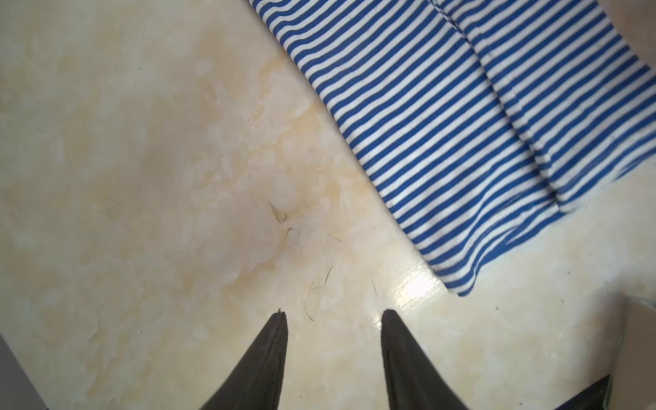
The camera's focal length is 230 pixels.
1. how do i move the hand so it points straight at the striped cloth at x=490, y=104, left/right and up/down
Right: 4.8 inches, up: 2.7 inches.
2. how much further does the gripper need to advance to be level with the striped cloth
4.8 inches.
